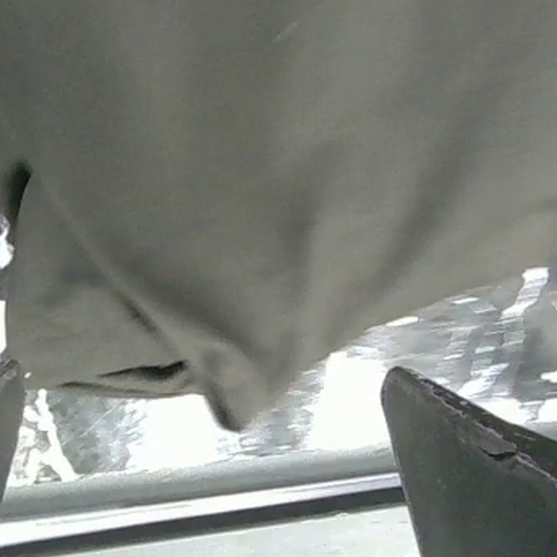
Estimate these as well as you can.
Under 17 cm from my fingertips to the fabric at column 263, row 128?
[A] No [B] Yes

[B] Yes

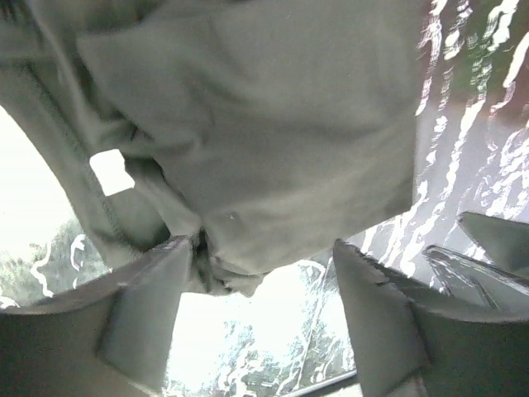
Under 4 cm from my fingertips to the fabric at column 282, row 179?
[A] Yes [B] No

[B] No

